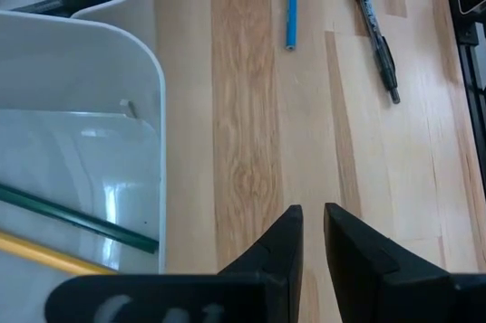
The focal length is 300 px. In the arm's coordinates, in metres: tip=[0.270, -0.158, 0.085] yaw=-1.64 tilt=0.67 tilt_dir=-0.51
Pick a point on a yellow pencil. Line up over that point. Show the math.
Yellow pencil: at (19, 247)
Going straight down, the gripper lands at: (256, 227)
Offset right in the image ≈ -0.123 m
Offset up in the image ≈ -0.013 m
Image right, in the arm's axes = (cos(yaw), sin(yaw)) = (cos(-1.64), sin(-1.64)) = (-0.069, -0.998)
Image up, in the arm's axes = (-sin(yaw), cos(yaw)) = (0.998, -0.069)
Move = offset right × image right + offset up × image up = -0.123 × (-0.069, -0.998) + (-0.013) × (0.998, -0.069) = (-0.004, 0.124) m
New position = tip + move = (0.270, -0.158) + (-0.004, 0.124) = (0.266, -0.034) m
Length of the move = √((-0.004)² + 0.124²) = 0.124 m
Lined up already (within 0.02 m)? 0.124 ≥ 0.02, so no
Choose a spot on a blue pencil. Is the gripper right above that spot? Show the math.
Blue pencil: at (288, 22)
Going straight down, the gripper lands at: (256, 227)
Offset right in the image ≈ 0.020 m
Offset up in the image ≈ 0.157 m
Image right, in the arm's axes = (cos(yaw), sin(yaw)) = (cos(-1.64), sin(-1.64)) = (-0.069, -0.998)
Image up, in the arm's axes = (-sin(yaw), cos(yaw)) = (0.998, -0.069)
Move = offset right × image right + offset up × image up = 0.020 × (-0.069, -0.998) + 0.157 × (0.998, -0.069) = (0.155, -0.031) m
New position = tip + move = (0.270, -0.158) + (0.155, -0.031) = (0.425, -0.189) m
Length of the move = √(0.155² + (-0.031)²) = 0.158 m
Lined up (within 0.02 m)? 0.158 ≥ 0.02, so no
